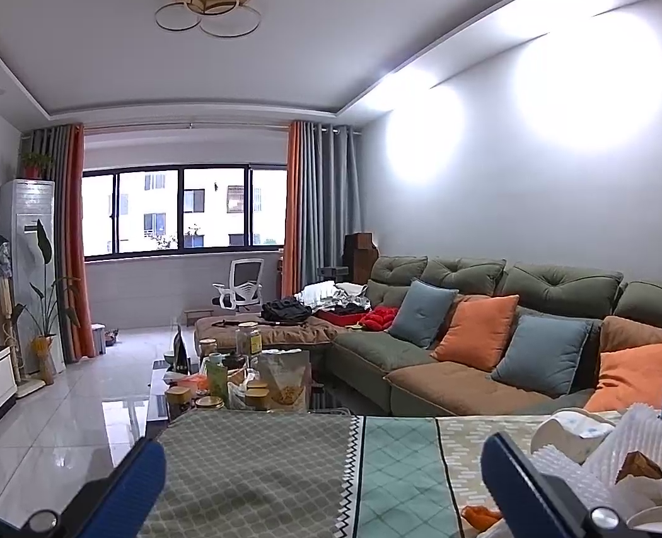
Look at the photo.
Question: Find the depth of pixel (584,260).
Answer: approximately 5.6 ft

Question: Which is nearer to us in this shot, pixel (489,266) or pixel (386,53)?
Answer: pixel (489,266)

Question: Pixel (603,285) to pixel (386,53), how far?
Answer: approximately 7.1 ft

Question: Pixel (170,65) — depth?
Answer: approximately 8.0 ft

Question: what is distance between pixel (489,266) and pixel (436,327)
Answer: approximately 1.6 ft

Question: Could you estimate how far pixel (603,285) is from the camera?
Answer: approximately 4.6 ft

